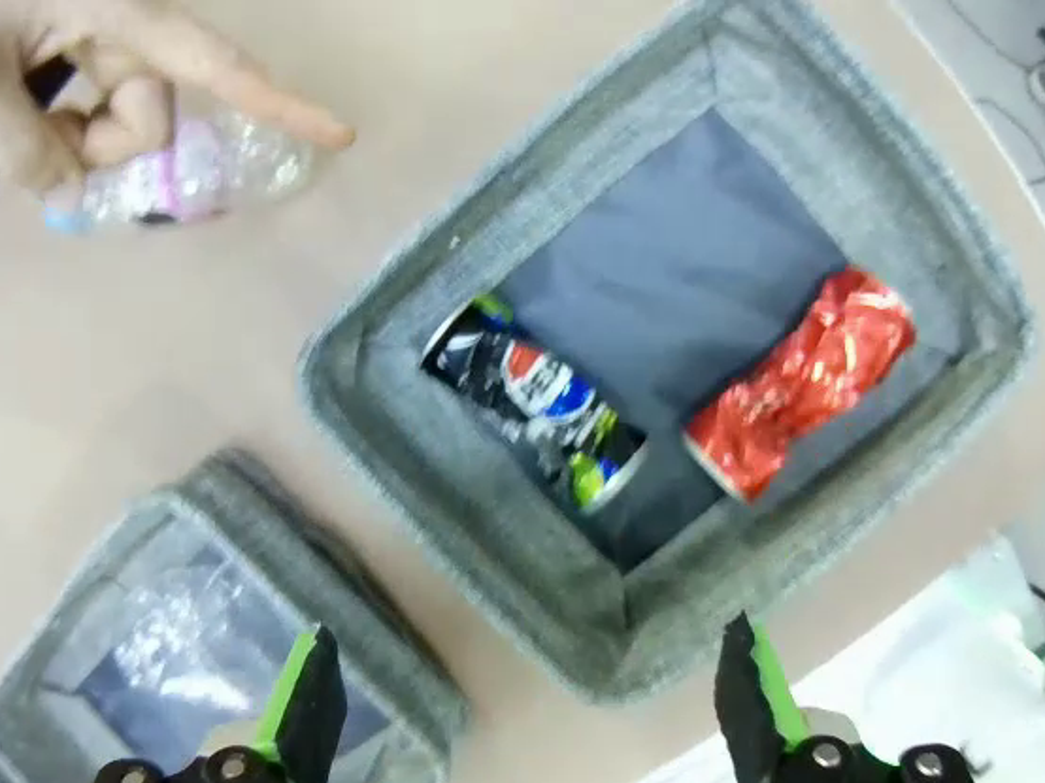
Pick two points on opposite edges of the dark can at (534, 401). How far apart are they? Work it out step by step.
Real size: about 10.7 cm
Edges: (447, 319), (622, 483)
Size in pixels = sqrt((622 - 447)^2 + (483 - 319)^2) = 240 px
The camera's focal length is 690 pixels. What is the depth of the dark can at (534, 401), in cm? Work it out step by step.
Depth = focal length * real size / size in pixels = 690 * 10.7 / 240 = 30.8 cm
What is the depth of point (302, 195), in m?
0.346
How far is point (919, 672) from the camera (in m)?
0.450
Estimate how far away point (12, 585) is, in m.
0.432
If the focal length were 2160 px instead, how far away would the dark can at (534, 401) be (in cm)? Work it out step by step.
Depth = focal length * real size / size in pixels = 2160 * 10.7 / 240 = 96.3 cm
